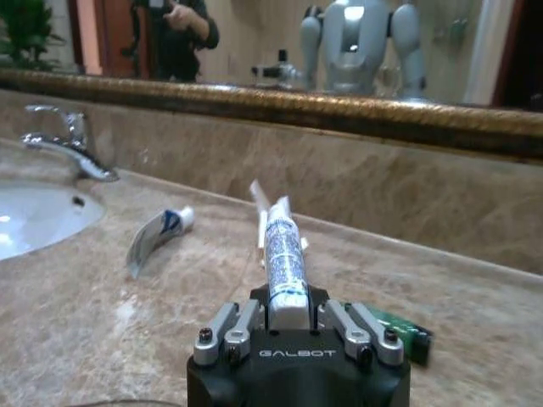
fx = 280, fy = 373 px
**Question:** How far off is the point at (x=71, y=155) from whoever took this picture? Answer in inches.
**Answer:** Around 24.7 inches.

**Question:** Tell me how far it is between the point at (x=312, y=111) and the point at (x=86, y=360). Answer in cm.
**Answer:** roughly 41.8 centimeters

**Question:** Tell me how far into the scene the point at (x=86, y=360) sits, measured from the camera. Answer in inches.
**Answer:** Maybe 9.5 inches.

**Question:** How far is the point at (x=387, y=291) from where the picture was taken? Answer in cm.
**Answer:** The camera is 36.1 centimeters from the point at (x=387, y=291).

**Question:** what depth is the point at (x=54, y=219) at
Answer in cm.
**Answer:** Looks like 66.0 centimeters.

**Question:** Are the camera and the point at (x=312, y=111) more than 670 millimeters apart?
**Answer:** no

